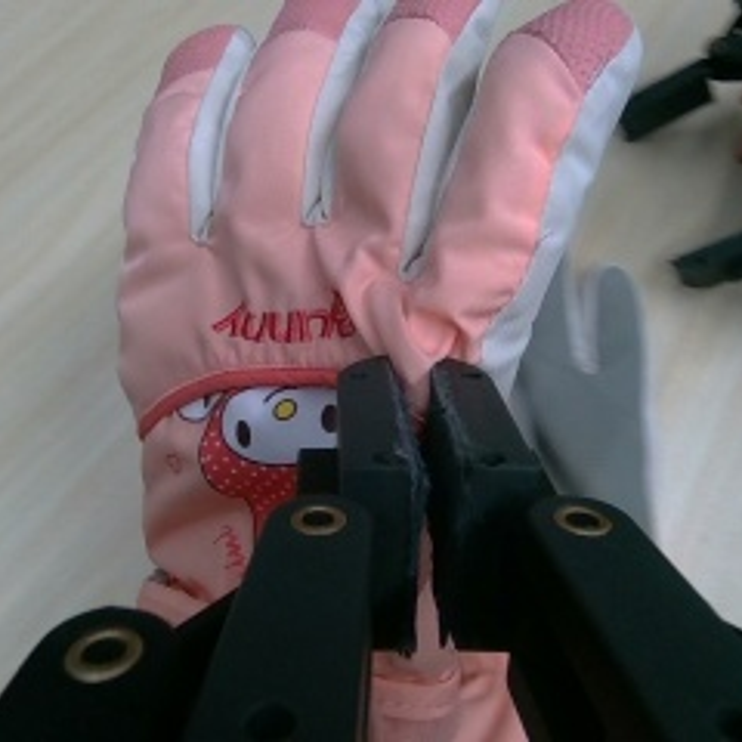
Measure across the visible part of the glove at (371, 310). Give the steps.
True size ≈ 8.4 cm
Edge pixels: (119, 310), (536, 310)
Apparent size = 536 − 119 = 417 px
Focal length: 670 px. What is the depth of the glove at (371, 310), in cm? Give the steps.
Depth = focal length × true size / apparent size = 670 × 8.4 / 417 = 13.5 cm
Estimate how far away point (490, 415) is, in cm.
9.1
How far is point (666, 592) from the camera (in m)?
0.06
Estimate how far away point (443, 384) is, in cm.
10.2
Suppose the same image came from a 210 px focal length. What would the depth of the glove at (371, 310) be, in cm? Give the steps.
Depth = focal length × true size / apparent size = 210 × 8.4 / 417 = 4.2 cm
